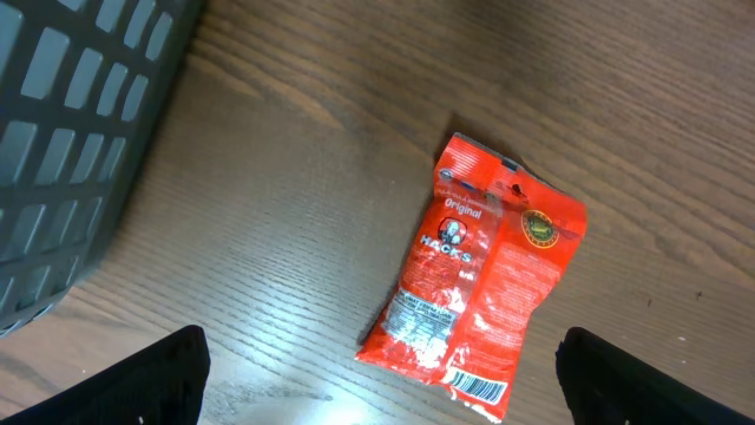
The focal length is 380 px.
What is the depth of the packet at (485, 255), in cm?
25.5
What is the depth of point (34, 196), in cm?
16.3
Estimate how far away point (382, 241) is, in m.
0.273
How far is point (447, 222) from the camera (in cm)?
24.4
